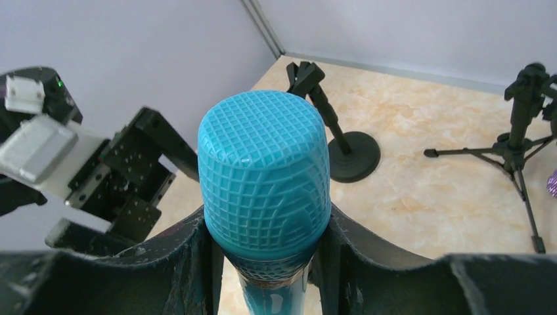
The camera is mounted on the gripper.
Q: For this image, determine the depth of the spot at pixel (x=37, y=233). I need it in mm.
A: 682 mm
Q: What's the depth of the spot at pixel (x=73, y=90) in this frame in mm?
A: 624 mm
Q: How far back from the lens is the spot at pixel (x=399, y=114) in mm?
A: 545 mm
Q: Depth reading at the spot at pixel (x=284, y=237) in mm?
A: 85 mm
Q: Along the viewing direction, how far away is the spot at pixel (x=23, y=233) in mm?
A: 664 mm
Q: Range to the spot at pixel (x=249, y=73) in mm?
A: 886 mm
